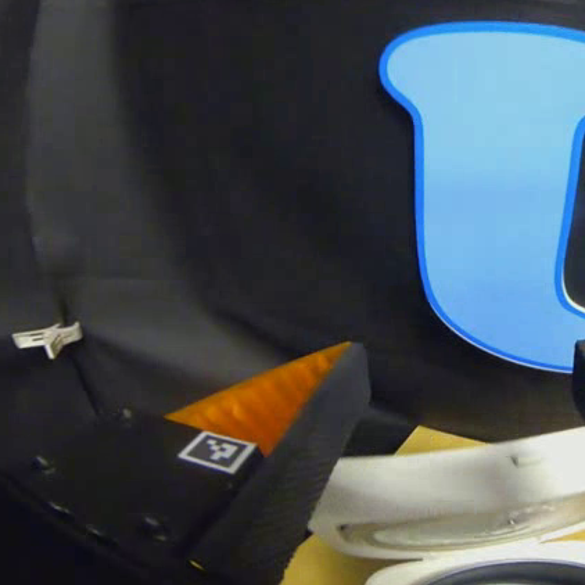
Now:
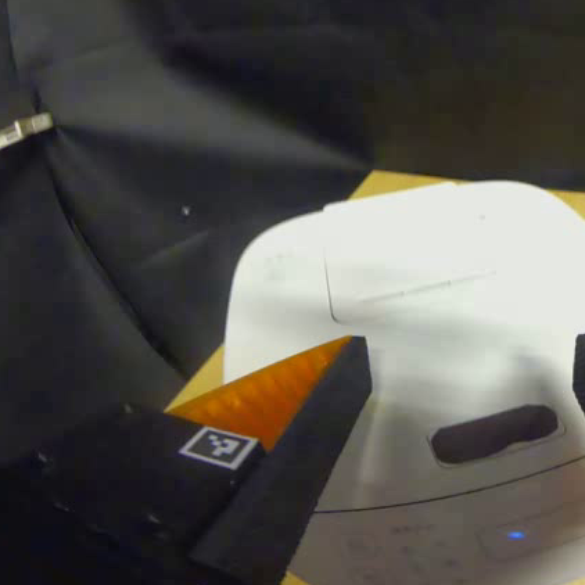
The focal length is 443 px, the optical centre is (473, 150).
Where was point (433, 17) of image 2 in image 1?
[530, 384]
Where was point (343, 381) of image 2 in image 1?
on the gripper
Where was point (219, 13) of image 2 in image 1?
[281, 307]
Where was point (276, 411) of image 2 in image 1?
on the gripper
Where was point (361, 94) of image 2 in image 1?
[429, 411]
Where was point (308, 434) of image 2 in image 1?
on the gripper
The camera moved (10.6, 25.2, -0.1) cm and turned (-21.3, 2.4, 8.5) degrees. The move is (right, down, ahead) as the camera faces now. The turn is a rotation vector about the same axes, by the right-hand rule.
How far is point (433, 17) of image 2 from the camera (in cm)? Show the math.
Same point in image 1: (530, 384)
Lens distortion: too large to triangulate
Estimated depth ≈ 44.3 cm
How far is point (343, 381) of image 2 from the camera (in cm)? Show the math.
Same point in image 1: it moves with the camera, so can't triangulate
Estimated depth ≈ 12.0 cm
